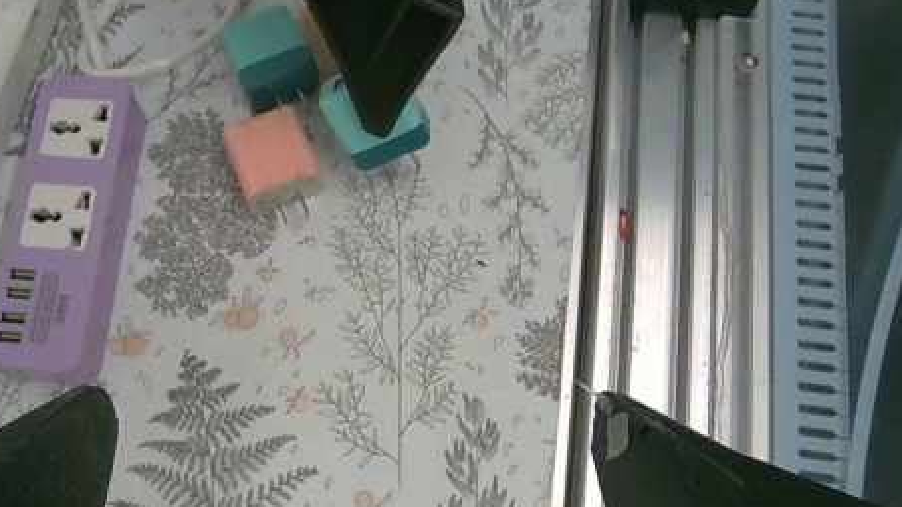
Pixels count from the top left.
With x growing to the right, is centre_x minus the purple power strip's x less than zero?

no

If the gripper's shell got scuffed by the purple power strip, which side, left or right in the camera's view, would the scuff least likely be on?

right

